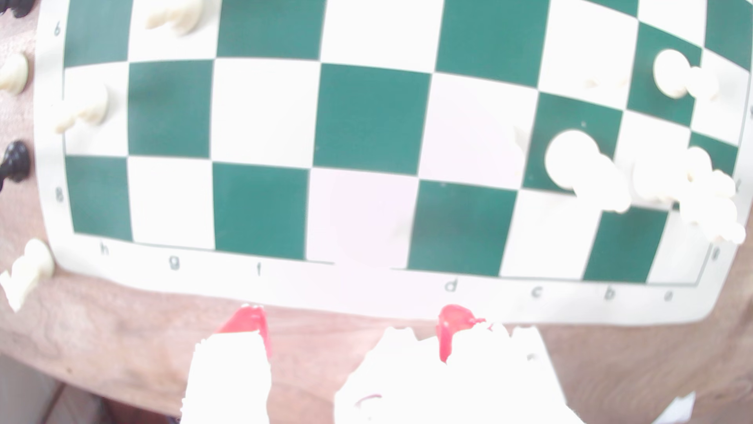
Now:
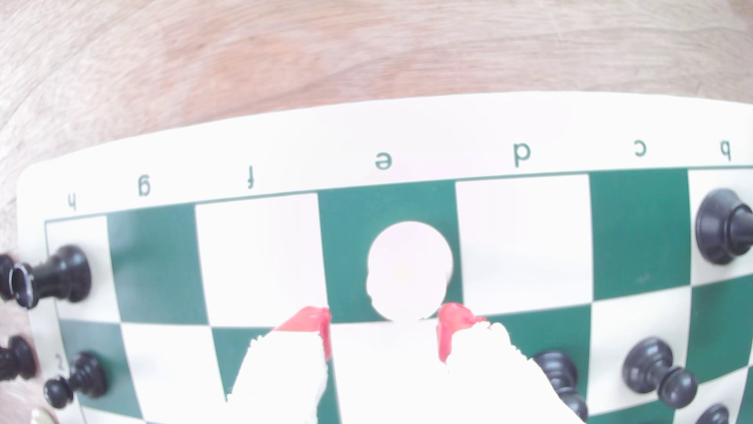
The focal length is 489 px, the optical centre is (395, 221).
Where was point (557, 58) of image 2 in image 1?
out of view
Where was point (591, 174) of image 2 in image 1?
out of view
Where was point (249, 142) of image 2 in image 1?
out of view
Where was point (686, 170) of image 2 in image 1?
out of view
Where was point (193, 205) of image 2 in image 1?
out of view
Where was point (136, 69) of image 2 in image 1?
out of view
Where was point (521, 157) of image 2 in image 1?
out of view
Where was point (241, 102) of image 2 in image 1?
out of view
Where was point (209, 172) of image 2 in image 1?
out of view
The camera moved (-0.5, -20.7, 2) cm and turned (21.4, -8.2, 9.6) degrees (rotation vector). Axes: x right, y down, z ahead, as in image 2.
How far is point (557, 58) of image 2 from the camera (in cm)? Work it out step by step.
Same point in image 1: out of view, so can't triangulate
Depth by eye ≈ 12.5 cm
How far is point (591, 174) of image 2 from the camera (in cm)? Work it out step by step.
Same point in image 1: out of view, so can't triangulate
Depth by eye ≈ 12.6 cm
